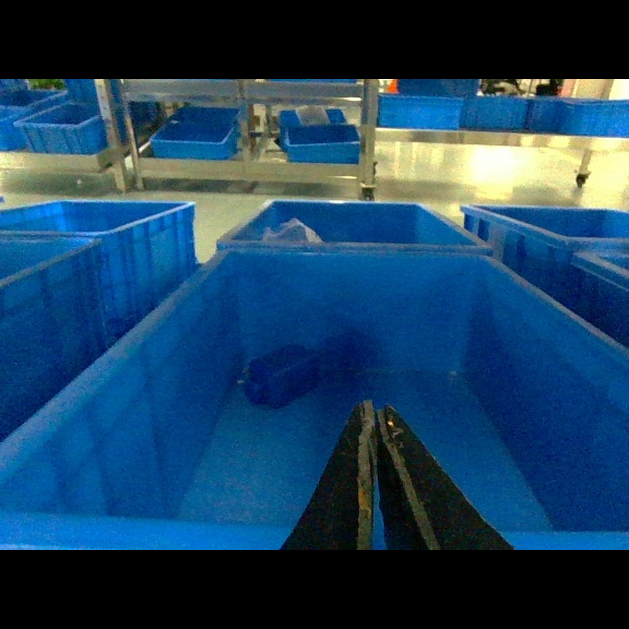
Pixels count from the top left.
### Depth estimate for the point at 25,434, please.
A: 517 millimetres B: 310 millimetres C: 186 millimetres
C

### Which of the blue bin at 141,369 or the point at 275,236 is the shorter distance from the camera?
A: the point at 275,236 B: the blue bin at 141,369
B

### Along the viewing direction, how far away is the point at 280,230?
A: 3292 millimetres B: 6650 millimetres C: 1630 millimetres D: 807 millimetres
D

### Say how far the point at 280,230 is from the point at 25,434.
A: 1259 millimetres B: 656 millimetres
B

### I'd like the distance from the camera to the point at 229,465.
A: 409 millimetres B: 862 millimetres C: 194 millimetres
A

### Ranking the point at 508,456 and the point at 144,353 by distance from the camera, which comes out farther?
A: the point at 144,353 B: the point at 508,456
B

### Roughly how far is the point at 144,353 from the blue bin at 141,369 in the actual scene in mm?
11 millimetres

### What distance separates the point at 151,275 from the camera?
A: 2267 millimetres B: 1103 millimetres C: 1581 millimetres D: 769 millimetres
D

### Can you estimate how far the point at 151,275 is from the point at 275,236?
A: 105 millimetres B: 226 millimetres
B

